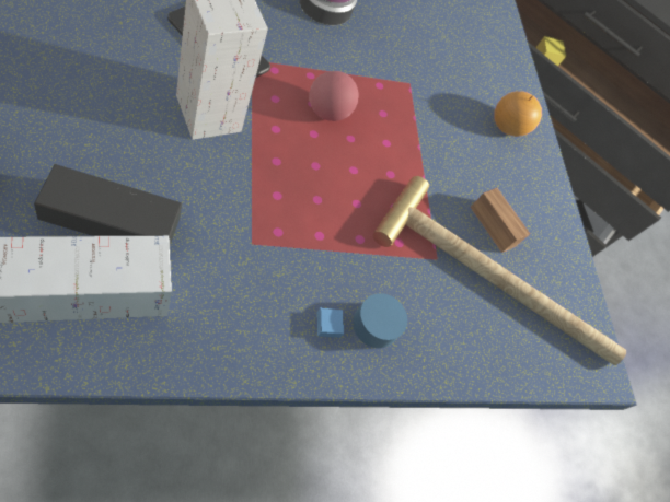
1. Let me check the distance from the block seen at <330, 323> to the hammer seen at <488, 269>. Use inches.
8.9
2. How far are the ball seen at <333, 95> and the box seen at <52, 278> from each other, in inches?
16.6
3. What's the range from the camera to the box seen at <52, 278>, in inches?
23.2
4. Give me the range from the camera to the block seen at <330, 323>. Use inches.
28.0
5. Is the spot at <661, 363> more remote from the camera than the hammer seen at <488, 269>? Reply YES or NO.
YES.
